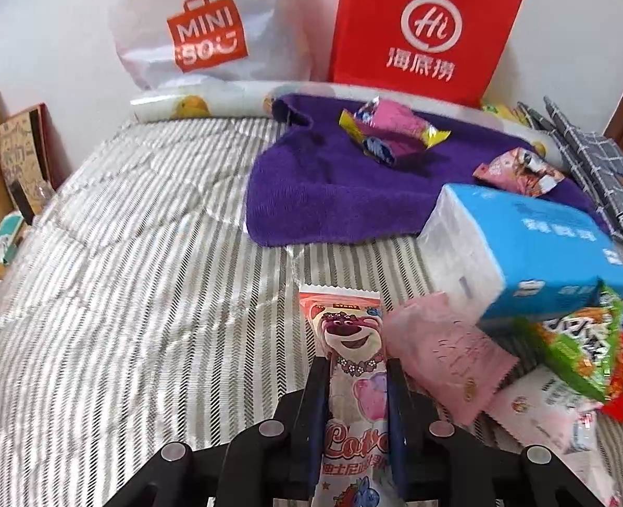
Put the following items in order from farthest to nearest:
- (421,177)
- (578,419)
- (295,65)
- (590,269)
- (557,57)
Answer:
1. (557,57)
2. (295,65)
3. (421,177)
4. (590,269)
5. (578,419)

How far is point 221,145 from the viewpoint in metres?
0.313

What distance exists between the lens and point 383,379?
0.337ft

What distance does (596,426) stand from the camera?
0.397ft

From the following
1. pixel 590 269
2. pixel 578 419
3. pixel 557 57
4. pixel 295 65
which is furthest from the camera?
pixel 557 57

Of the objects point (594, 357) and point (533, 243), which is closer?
point (594, 357)

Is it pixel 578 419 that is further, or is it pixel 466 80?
pixel 466 80

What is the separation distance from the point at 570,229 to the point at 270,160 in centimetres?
21.3

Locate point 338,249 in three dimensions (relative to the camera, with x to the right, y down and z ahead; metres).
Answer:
(0.018, -0.003, 0.217)

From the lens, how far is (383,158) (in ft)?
0.949

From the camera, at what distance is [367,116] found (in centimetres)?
28.1

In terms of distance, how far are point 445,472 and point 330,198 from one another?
0.545ft

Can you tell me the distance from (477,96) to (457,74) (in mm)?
51

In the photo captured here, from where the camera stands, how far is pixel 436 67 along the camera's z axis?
0.371 metres

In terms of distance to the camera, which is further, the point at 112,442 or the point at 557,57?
the point at 557,57

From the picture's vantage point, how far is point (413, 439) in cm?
6.6

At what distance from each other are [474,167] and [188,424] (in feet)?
1.209

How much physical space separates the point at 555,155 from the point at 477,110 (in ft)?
0.537

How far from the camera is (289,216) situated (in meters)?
0.204

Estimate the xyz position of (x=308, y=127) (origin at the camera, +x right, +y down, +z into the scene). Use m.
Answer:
(-0.006, -0.123, 0.297)

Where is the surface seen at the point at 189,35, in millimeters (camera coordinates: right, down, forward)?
(-157, -265, 305)

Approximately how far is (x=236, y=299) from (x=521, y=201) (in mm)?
194

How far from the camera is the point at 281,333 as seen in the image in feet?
0.548
